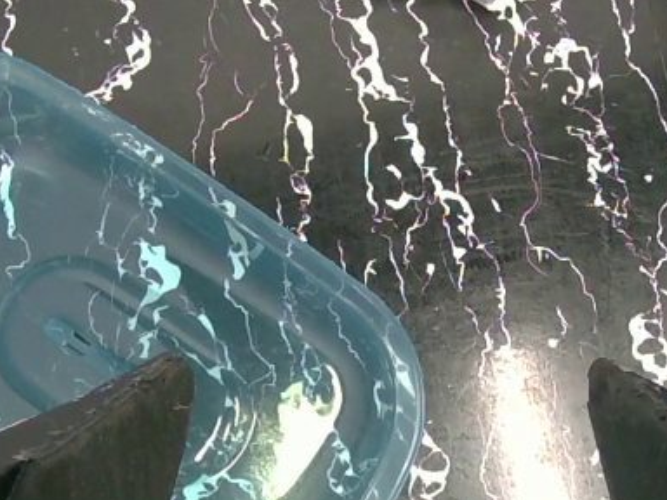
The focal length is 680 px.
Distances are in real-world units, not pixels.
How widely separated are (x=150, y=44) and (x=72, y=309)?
0.601 ft

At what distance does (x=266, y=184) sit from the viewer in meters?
0.449

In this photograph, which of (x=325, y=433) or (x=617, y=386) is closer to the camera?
(x=617, y=386)

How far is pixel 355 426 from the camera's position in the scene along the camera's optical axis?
0.418 meters

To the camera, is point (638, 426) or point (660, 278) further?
point (660, 278)

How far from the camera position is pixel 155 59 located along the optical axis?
18.53 inches

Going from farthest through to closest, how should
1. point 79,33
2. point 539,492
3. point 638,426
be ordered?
point 79,33, point 539,492, point 638,426

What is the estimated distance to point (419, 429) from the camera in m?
0.341

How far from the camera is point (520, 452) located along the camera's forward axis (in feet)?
1.330

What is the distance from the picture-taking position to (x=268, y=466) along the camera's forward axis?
0.419 metres

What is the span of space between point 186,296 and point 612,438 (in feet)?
1.129

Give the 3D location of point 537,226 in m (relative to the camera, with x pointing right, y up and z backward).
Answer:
(0.132, 0.015, -0.427)

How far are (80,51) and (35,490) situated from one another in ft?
1.440

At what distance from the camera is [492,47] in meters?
0.450

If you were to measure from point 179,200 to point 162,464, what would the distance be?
1.081 feet

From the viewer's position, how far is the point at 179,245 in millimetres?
446

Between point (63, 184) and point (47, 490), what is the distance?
1.302ft

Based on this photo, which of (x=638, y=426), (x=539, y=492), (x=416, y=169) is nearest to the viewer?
(x=638, y=426)

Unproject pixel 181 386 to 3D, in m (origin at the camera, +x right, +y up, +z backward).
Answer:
(-0.032, -0.029, -0.147)

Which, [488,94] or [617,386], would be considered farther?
[488,94]

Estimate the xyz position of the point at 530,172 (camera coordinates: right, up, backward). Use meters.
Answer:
(0.129, 0.050, -0.433)

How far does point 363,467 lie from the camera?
0.412m

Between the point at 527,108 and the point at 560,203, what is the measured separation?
0.221 ft
